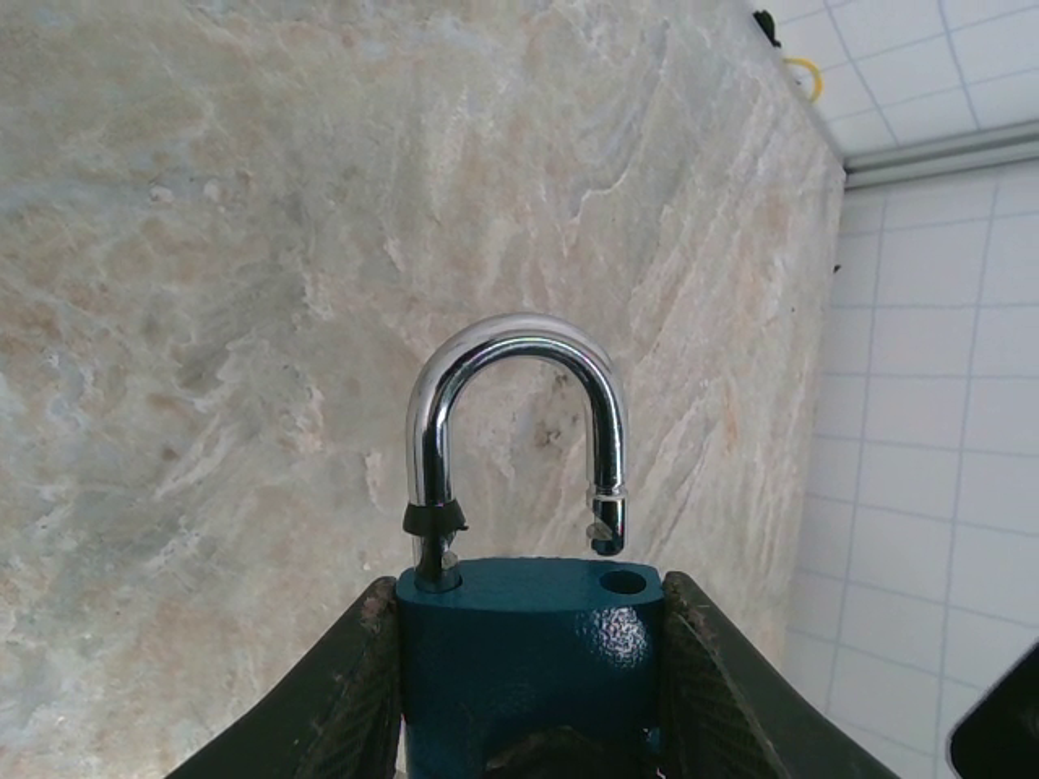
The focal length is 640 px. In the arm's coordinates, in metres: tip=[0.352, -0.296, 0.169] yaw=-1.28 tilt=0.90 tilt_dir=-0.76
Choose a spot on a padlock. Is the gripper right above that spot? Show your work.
Padlock: pixel (536, 666)
Where the gripper would land: (157, 472)
Offset right in the image ≈ -0.012 m (measured parallel to the ground, though from here the point appears right of the landing spot)
Offset up in the image ≈ -0.001 m
Image right, in the arm's axes = (cos(yaw), sin(yaw)) = (cos(-1.28), sin(-1.28)) = (0.287, -0.958)
Image up, in the arm's axes = (-sin(yaw), cos(yaw)) = (0.958, 0.287)
Move = offset right * image right + offset up * image up = -0.012 * (0.287, -0.958) + (-0.001) * (0.958, 0.287) = (-0.004, 0.011) m
Goal = tip + move = (0.352, -0.296) + (-0.004, 0.011) = (0.348, -0.285) m
Distance to move = sqrt((-0.004)^2 + 0.011^2) = 0.012 m
Lined up (within 0.02 m)? 0.012 < 0.02, so yes
